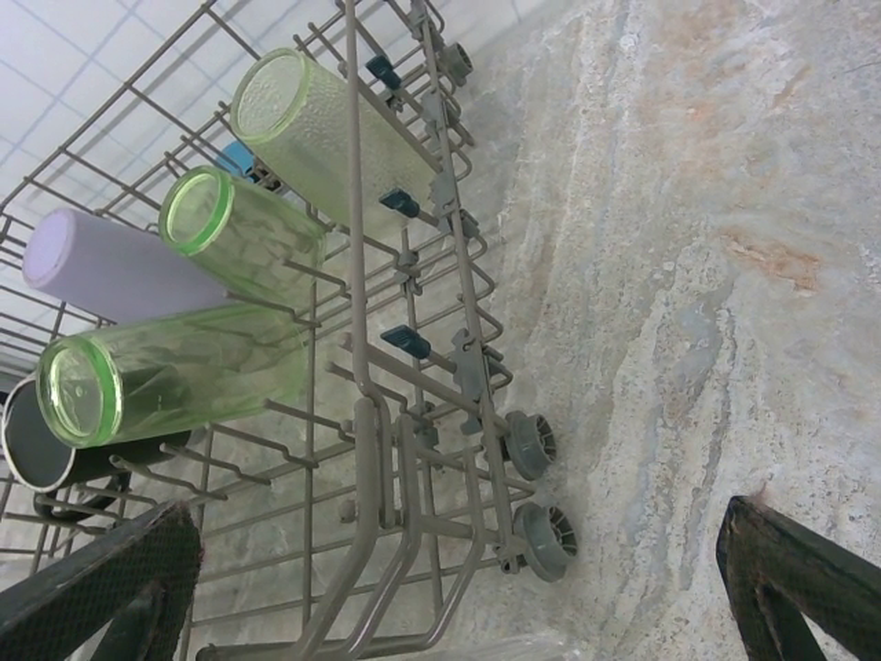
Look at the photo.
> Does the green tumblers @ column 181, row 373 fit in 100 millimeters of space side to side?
Yes
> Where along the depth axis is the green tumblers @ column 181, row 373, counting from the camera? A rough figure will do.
12 inches
